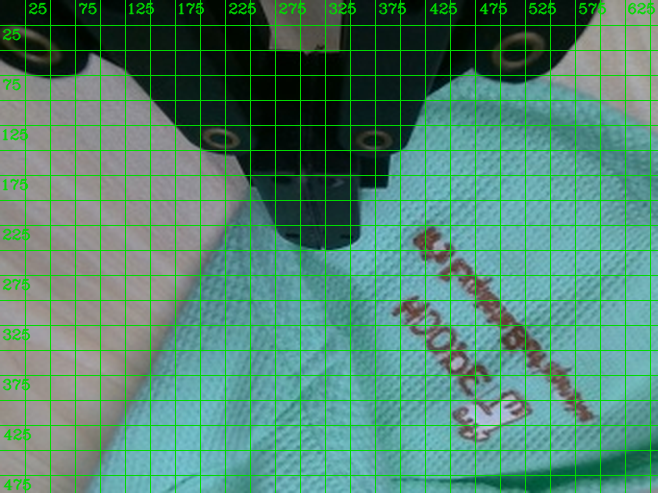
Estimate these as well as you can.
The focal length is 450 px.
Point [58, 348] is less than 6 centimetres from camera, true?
No
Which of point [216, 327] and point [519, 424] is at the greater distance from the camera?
Point [519, 424]
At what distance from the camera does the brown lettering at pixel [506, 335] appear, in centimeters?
11.1 centimetres
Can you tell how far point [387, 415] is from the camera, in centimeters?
12.5 centimetres
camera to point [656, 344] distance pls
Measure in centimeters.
11.9 centimetres
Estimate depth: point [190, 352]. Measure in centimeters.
10.6 centimetres
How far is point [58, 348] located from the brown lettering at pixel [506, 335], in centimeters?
12.3 centimetres
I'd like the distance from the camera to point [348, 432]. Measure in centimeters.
11.3 centimetres
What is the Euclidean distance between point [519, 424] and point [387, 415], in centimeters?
4.2 centimetres
